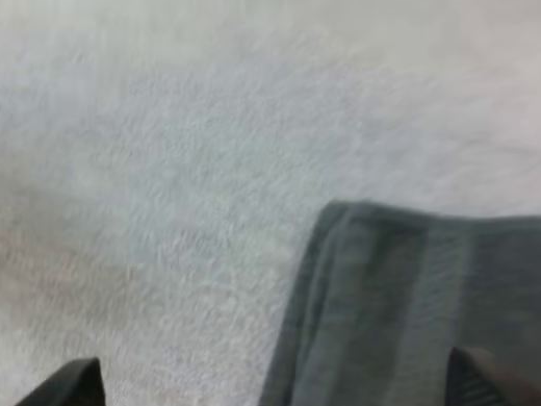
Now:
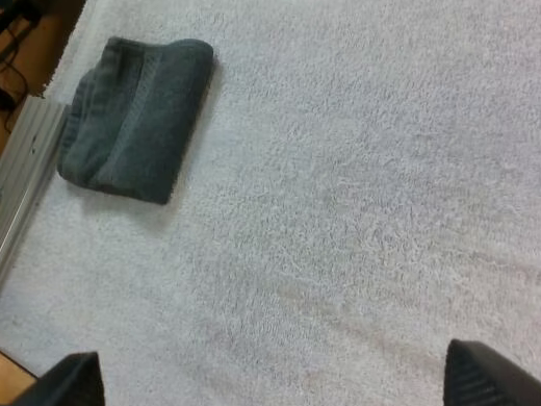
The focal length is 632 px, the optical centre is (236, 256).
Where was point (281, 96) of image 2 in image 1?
[146, 144]
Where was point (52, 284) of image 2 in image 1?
out of view
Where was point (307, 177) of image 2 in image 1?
[170, 237]
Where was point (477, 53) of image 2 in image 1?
[348, 126]
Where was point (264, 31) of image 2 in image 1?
[132, 70]
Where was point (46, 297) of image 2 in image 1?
out of view
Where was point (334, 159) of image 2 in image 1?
[200, 220]
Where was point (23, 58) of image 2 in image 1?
out of view
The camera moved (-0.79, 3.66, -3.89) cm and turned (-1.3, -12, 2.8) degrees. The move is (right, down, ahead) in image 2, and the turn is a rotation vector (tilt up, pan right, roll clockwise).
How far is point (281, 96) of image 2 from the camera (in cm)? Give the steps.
Match in image 1: (146, 144)
Lens distortion: small
With the camera's turn undone = (146, 144) rotated by (1.3, 12, -2.8) degrees = (273, 131)
Parallax in y = 131 - 96 = 35 px
Pixels from centre = 131 - 256 = -125 px
Depth = (focal length · move down - pixels from centre · move ahead) / parallax = (632 · 3.66 - (-125) · (-3.89)) / 35 = (2313.12 - 486.25) / 35 = 1826.87 / 35 = 52.2 cm
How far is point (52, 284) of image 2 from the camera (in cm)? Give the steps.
Match in image 1: out of view, so can't triangulate
Estimated depth ≈ 62.1 cm
